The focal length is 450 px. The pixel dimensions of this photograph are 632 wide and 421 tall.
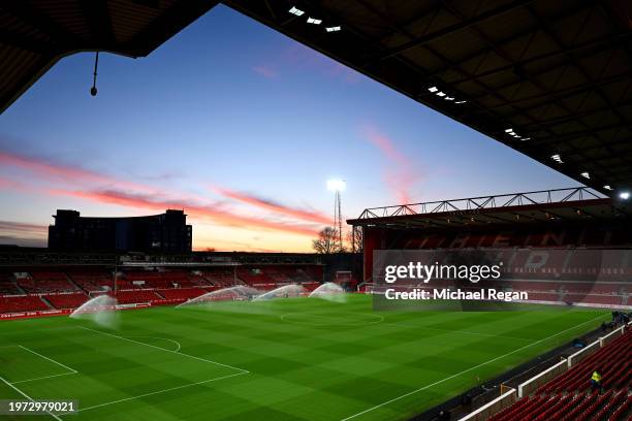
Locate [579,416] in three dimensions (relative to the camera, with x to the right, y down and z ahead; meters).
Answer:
(7.47, 5.83, 12.65)

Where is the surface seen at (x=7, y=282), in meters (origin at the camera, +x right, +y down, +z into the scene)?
(-31.40, 7.31, 45.53)

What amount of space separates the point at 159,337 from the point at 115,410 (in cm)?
1364

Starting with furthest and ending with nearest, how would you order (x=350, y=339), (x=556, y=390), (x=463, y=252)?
(x=463, y=252)
(x=350, y=339)
(x=556, y=390)

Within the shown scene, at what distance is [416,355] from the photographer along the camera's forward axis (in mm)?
23391

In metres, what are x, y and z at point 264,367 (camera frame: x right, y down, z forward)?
(-2.39, 7.38, 20.94)

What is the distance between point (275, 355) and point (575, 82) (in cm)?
1826

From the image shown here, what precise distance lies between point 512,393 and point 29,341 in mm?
27937

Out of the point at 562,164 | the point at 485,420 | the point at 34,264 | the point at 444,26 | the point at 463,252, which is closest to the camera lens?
the point at 444,26

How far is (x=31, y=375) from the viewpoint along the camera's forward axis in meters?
19.8

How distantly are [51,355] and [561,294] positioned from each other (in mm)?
49527

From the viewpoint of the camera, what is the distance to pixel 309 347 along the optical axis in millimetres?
25719

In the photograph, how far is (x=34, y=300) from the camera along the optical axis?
1703 inches

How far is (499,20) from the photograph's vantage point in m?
10.5

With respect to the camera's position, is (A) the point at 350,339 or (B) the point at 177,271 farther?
(B) the point at 177,271

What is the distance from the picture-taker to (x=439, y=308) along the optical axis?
44.8m

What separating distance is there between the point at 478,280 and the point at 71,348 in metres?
48.9

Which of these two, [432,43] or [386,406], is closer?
[432,43]

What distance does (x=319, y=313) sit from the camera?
41688 mm

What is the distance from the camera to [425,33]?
1092 cm

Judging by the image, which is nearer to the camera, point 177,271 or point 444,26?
point 444,26

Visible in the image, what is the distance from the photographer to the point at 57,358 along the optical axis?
75.2 feet

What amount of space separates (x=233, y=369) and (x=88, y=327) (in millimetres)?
18333
